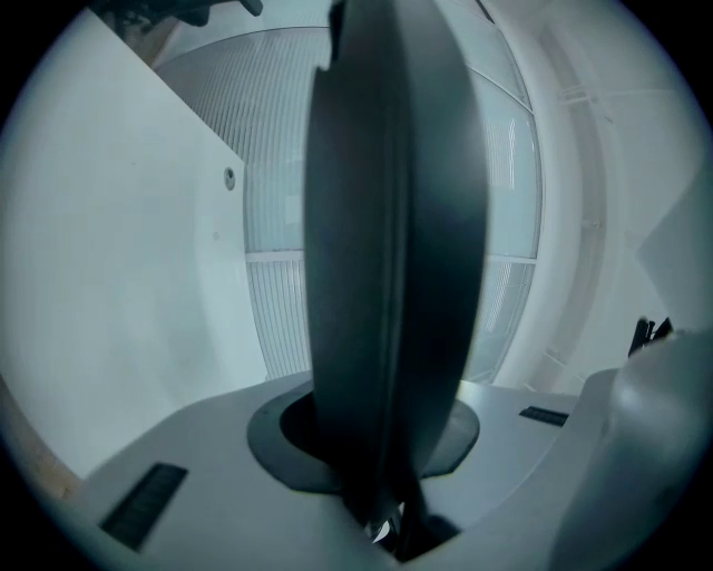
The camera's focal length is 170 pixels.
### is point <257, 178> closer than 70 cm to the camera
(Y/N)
Y.

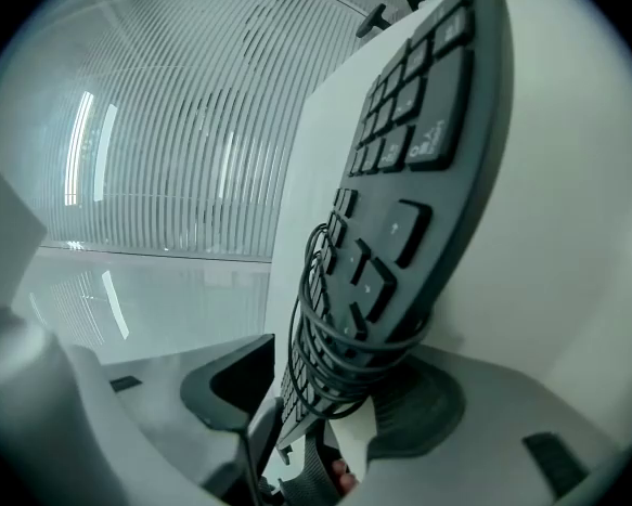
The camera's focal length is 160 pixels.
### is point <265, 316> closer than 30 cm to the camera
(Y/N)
N.

